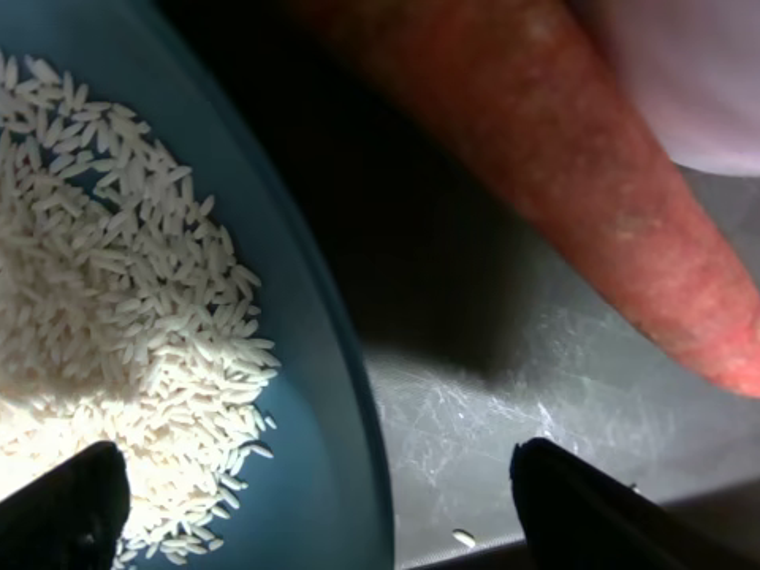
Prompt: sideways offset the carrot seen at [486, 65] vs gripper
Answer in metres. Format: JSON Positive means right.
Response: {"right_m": 0.024}

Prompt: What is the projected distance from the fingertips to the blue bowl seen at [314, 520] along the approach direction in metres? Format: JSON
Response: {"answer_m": 0.013}

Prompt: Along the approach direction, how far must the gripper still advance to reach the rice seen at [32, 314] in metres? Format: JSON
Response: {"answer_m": 0.024}

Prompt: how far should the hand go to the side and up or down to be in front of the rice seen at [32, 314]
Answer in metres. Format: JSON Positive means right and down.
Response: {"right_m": -0.059, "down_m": -0.019}

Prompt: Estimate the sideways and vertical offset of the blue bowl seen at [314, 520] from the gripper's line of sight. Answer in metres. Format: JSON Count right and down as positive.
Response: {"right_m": 0.000, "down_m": 0.030}

